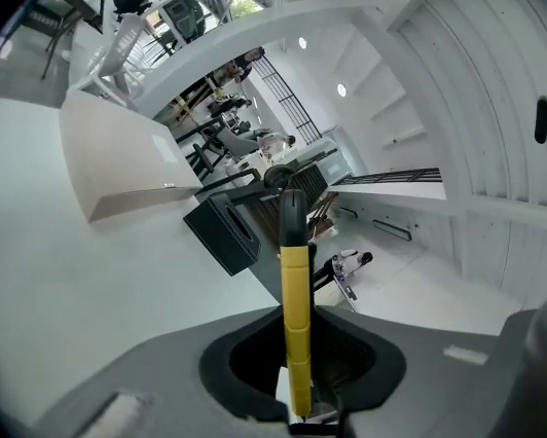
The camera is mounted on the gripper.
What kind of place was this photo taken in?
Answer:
It was taken in a bright, white-walled indoor workspace with people in the background.
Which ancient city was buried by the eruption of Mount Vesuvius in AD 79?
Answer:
Pompeii
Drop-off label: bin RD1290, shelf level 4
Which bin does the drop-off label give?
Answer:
The label gives bin RD1290.
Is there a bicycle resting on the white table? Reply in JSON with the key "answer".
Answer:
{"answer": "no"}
Out of the spot at <294, 312> and point <190, 239>, which is closer in?
Answer:
the spot at <294, 312>
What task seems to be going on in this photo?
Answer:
A gripper appears to be working over a table with a box and a dark object on it, though the exact task isn't clear.
How far is the spot at <294, 312> away from point <199, 274>?
Answer:
approximately 0.31 m
